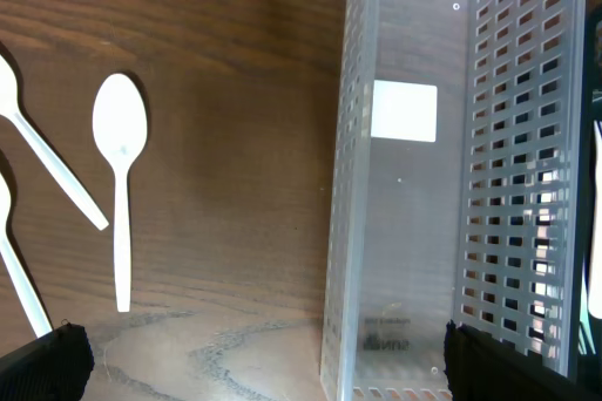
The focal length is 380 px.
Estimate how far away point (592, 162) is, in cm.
30.1
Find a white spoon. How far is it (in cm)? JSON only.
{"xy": [121, 127], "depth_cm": 27.7}
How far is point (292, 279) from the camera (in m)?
0.291
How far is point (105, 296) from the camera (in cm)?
27.6
